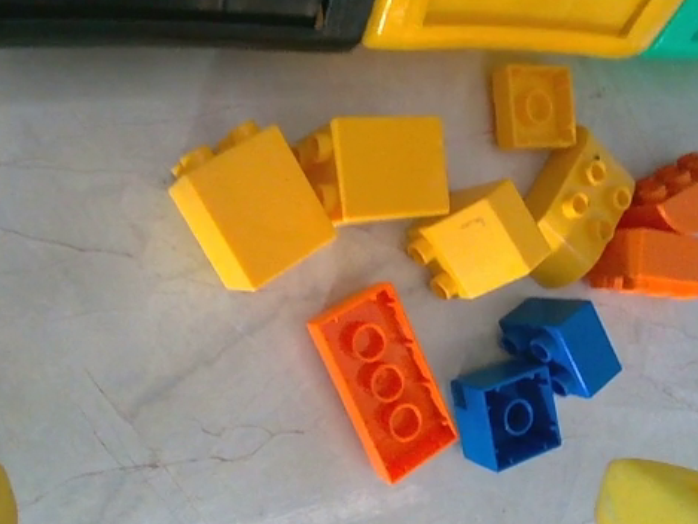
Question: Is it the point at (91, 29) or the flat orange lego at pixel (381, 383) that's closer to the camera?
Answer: point at (91, 29)

